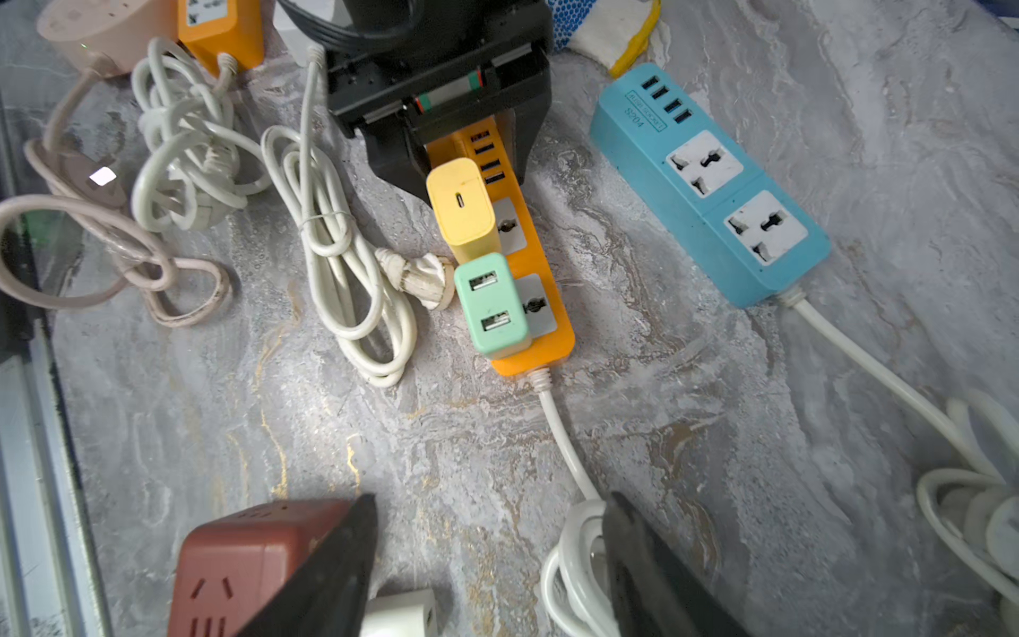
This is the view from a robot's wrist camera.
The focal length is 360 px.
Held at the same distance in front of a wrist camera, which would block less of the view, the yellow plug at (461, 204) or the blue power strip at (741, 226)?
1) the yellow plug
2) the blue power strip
1)
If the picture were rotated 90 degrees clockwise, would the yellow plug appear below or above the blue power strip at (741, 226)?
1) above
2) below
1)
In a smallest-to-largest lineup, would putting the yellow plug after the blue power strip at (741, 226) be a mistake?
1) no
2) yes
2)
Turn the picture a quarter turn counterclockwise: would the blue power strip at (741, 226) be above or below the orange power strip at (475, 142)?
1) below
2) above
2)
